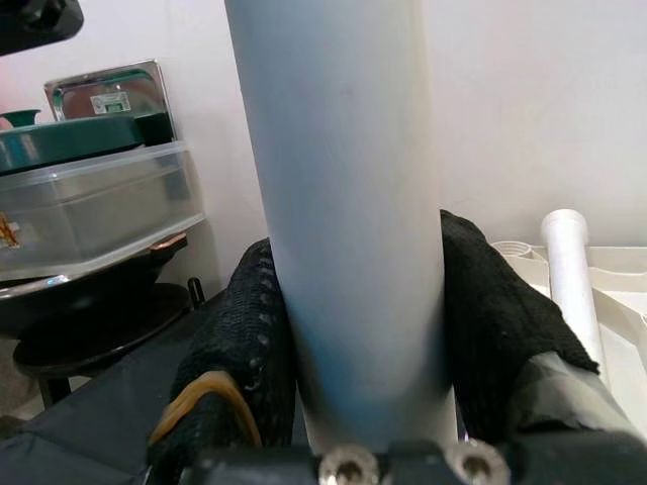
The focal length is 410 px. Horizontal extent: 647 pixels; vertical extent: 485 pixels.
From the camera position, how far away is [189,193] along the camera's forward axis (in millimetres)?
746

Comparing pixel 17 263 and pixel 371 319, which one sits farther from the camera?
pixel 17 263

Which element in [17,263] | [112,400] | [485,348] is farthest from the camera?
[17,263]

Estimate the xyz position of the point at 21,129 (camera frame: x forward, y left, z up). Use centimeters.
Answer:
(53.3, 39.7, 14.5)

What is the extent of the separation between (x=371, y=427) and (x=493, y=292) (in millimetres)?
34

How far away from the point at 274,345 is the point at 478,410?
32mm

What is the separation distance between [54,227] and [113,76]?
1.147 feet

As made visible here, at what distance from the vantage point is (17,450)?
37.8cm

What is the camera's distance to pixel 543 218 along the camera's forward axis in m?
0.538

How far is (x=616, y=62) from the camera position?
1.540ft

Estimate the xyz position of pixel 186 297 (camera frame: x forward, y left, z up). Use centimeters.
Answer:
(69.9, 23.6, -9.9)

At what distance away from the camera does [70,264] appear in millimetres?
527

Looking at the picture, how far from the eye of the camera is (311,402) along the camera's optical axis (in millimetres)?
78

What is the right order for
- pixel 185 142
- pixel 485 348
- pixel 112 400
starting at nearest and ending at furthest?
pixel 485 348, pixel 112 400, pixel 185 142

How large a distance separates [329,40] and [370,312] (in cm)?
4.1

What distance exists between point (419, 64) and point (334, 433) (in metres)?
0.067

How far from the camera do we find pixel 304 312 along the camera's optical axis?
0.226ft

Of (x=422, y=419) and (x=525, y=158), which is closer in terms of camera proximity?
(x=422, y=419)

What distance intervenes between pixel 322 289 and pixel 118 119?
69.7cm

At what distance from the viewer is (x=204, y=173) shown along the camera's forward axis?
74.0 cm

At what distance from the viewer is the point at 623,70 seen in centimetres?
46.9

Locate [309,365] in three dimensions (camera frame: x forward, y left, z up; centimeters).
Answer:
(7.3, 0.2, -2.3)
